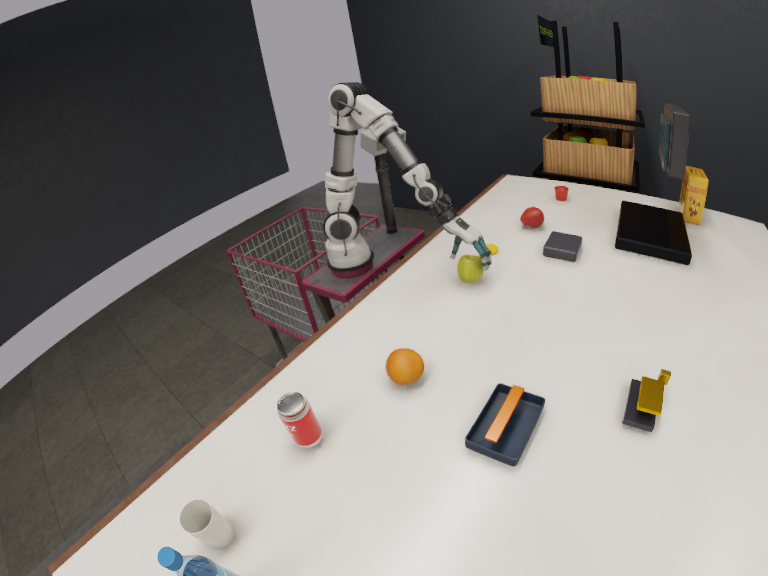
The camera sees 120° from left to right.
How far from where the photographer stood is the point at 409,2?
2651 mm

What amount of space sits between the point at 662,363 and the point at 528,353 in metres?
0.35

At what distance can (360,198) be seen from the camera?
182.94 inches

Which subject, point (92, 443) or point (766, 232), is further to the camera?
point (92, 443)

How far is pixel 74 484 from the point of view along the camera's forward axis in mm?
1461

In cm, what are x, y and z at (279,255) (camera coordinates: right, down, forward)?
(-105.9, -32.9, 359.0)

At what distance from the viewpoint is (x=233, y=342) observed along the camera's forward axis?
249.1 centimetres

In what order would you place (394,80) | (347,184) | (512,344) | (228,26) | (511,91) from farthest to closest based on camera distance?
1. (228,26)
2. (394,80)
3. (511,91)
4. (347,184)
5. (512,344)

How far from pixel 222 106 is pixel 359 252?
5.73 metres

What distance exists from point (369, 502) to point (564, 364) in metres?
0.52

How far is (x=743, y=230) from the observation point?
107.7 centimetres

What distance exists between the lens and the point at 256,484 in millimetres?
626

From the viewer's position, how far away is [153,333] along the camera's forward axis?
2.76 metres

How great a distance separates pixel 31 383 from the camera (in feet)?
7.69

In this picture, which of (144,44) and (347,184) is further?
(144,44)

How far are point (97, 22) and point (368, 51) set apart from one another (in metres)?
4.24

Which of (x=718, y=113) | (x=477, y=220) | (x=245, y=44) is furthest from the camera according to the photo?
(x=245, y=44)

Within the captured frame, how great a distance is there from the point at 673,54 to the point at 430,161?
8.289 ft

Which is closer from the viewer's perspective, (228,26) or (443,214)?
(443,214)

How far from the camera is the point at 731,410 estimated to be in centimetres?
51.4

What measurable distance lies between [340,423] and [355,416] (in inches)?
1.41

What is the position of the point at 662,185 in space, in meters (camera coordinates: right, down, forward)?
(2.250, -0.828, 2.270)

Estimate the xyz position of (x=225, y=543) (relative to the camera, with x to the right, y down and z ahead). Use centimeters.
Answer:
(-28.4, 45.8, 50.0)
